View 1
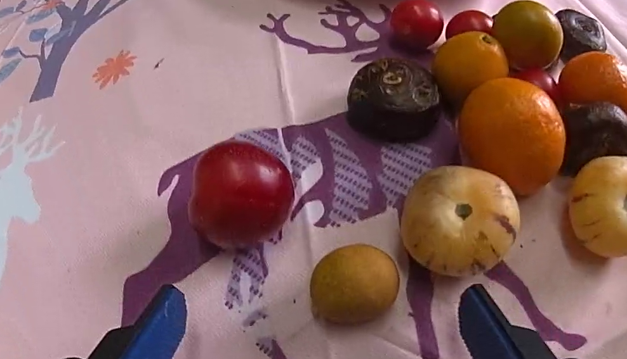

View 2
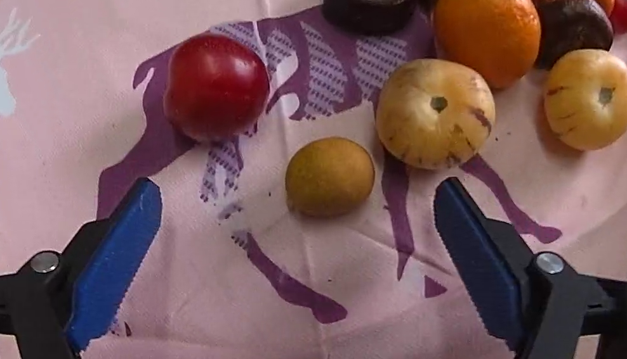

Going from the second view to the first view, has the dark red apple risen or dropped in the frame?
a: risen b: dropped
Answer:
b
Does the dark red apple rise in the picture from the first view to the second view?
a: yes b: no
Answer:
a
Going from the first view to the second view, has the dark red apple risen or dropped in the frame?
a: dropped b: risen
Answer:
b
